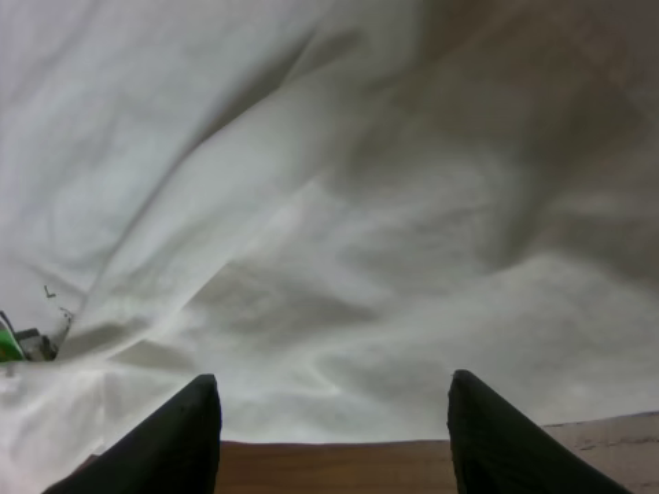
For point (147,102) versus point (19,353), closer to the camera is point (147,102).
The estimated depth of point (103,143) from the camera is seven inches.
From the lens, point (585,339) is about five inches away.
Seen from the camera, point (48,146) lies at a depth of eight inches.
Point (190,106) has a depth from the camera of six inches.
